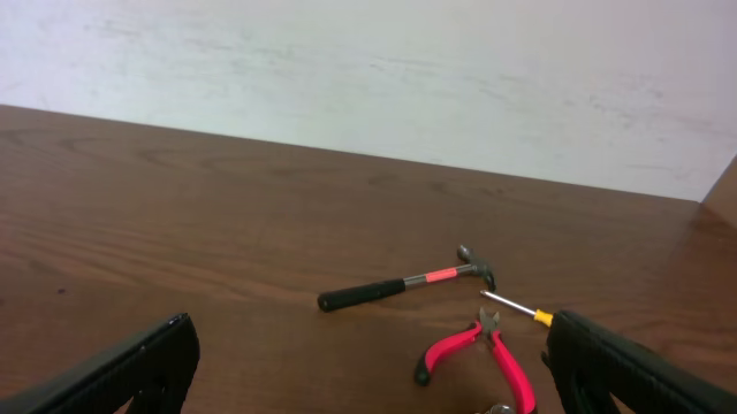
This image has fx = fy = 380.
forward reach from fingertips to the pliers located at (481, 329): 16.9 cm
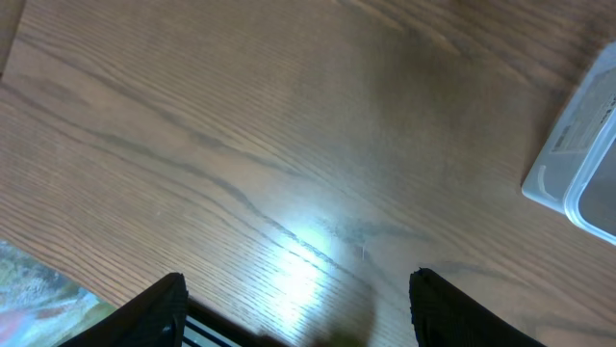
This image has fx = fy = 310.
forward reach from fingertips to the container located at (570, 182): 13.0 cm
